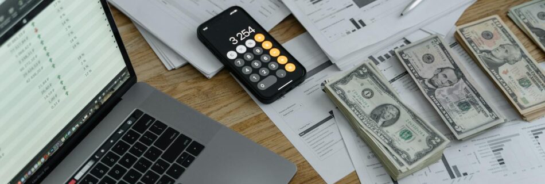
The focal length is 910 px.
- What's the camera depth reading for the bundle of dollar bill at x=385, y=121 in centimeters? Number only.
= 106.2
- To pick up the bundle of dollar bill at x=385, y=121, how wide is it across in centimeters? Number only.
= 6.3
- What's the grasp width for the black smartphone at x=252, y=54 in centimeters? Number only.
= 6.6
- The bundle of dollar bill at x=385, y=121 from the black smartphone at x=252, y=54, distance in centimeters? Number only.
= 18.2
- how long the bundle of dollar bill at x=385, y=121 is in centimeters? Number only.
= 14.6
- What's the real length of the black smartphone at x=252, y=54, longest dimension in centimeters? Number only.
= 13.0
